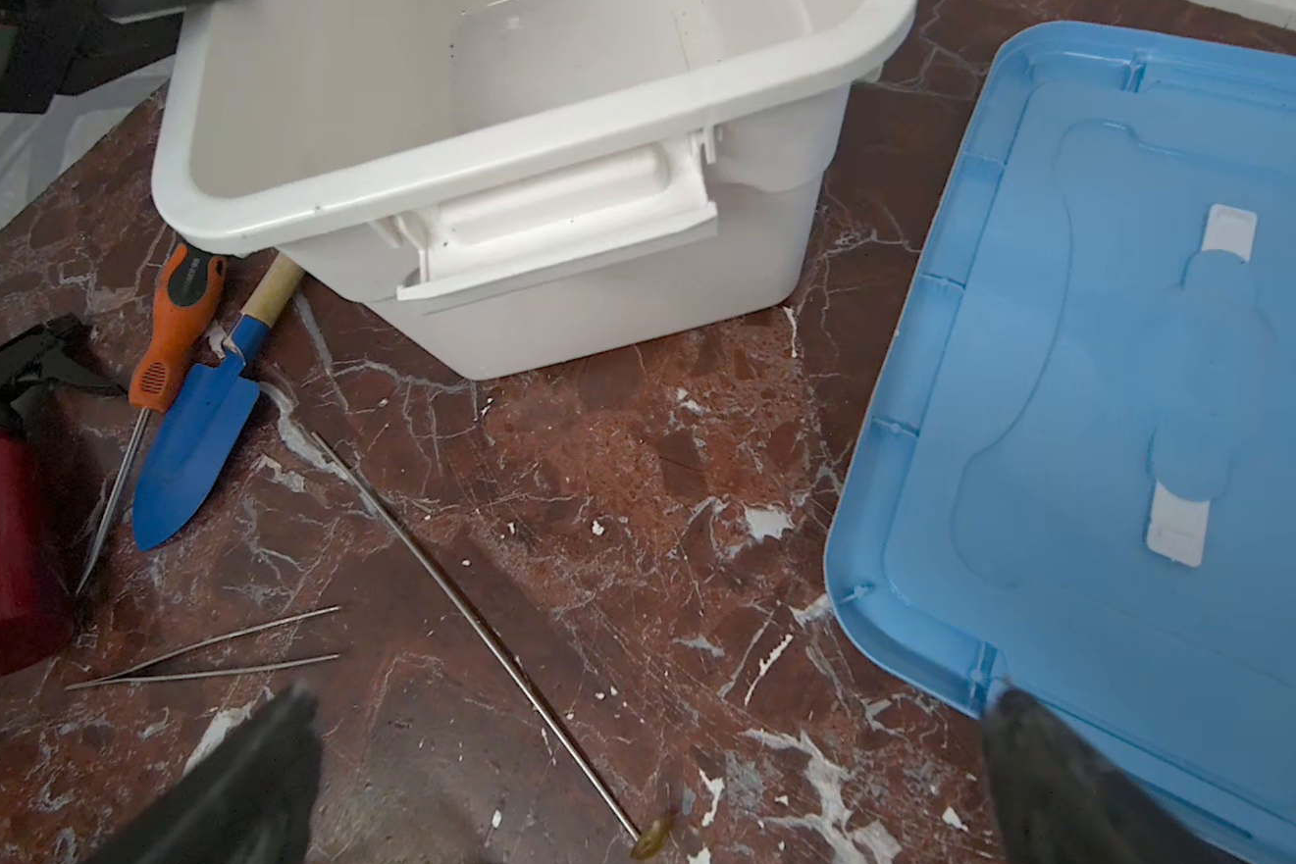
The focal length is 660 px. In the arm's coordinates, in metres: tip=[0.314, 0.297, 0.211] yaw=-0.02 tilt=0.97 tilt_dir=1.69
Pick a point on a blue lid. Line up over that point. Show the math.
Blue lid: at (1255, 358)
Spot straight below the gripper: (730, 719)
Gap right in the image: about 0.233 m
Gap up in the image: about 0.128 m
Image right, in the arm's axes = (cos(yaw), sin(yaw)) = (cos(-0.02), sin(-0.02)) = (1.000, -0.020)
Image up, in the arm's axes = (-sin(yaw), cos(yaw)) = (0.020, 1.000)
Move = gap right * image right + gap up * image up = 0.233 * (1.000, -0.020) + 0.128 * (0.020, 1.000) = (0.236, 0.123) m
New position = tip + move = (0.314, 0.297) + (0.236, 0.123) = (0.550, 0.420) m
Distance to move = sqrt(0.236^2 + 0.123^2) = 0.266 m
Lined up before moving (within 0.02 m)? 0.266 >= 0.02, so no
